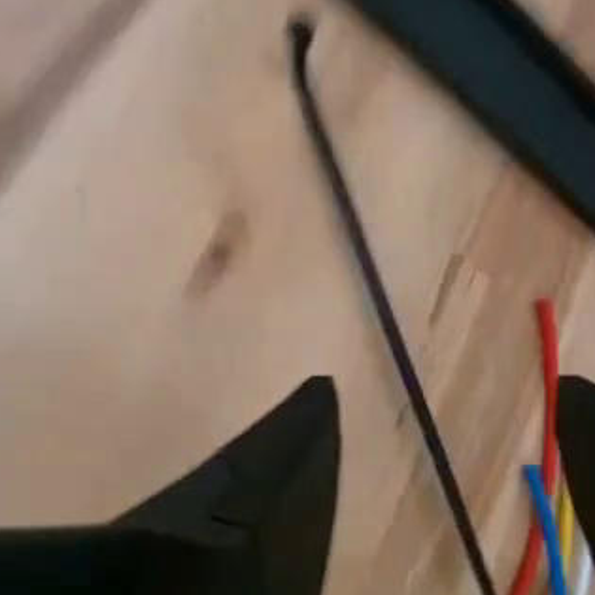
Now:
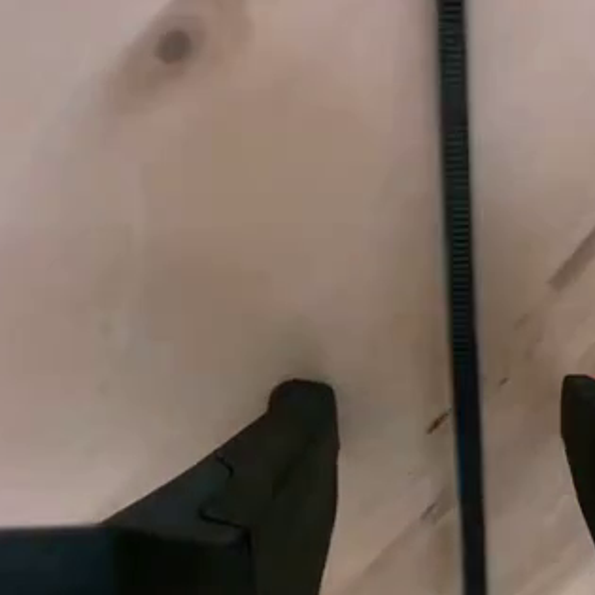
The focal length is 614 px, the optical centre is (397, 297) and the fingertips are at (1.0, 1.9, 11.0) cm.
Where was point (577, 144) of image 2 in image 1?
[416, 252]
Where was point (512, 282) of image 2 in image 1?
[413, 328]
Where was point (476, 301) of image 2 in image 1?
[403, 338]
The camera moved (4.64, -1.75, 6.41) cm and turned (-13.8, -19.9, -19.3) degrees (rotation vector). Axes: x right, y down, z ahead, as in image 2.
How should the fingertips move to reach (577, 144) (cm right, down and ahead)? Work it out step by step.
In image 1: (416, 252)
Lens distortion: small
Without the rotation = (416, 252) rotated by (13.8, 19.9, 19.3) degrees = (688, 138)
Disparity in x = 688 - 577 = 111 px
Pixels from centre = 688 - 397 = 291 px
Depth = (focal length × move right - pixels from centre × move ahead) / disparity = (614 × 4.64 - 291 × 6.41) / 111 = (2848.96 - 1865.31) / 111 = 983.65 / 111 = 8.9 cm
Right of the camera = (x - centre x) × depth / focal length = (577 - 397) × 8.9 / 614 = 2.6 cm
Down from the camera = (y - centre y) × depth / focal length = (144 - 297) × 8.9 / 614 = -2.2 cm
Offset = (right, down, depth) - fingertips = (2.6, -2.2, 8.9) - (1.0, 1.9, 11.0) = (1.6, -4.1, -2.1) cm
Between the fingers? no
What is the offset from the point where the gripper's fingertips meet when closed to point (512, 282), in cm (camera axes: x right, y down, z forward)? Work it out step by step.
In image 1: (413, 328)
Lens distortion: small
Without the rotation = (413, 328) rotated by (13.8, 19.9, 19.3) degrees = (650, 219)
Disparity in x = 650 - 512 = 138 px
Pixels from centre = 650 - 397 = 253 px
Depth = (focal length × move right - pixels from centre × move ahead) / disparity = (614 × 4.64 - 253 × 6.41) / 138 = (2848.96 - 1621.73) / 138 = 1227.23 / 138 = 8.9 cm
Right of the camera = (x - centre x) × depth / focal length = (512 - 397) × 8.9 / 614 = 1.7 cm
Down from the camera = (y - centre y) × depth / focal length = (282 - 297) × 8.9 / 614 = -0.2 cm
Offset = (right, down, depth) - fingertips = (1.7, -0.2, 8.9) - (1.0, 1.9, 11.0) = (0.7, -2.1, -2.1) cm
Between the fingers? no
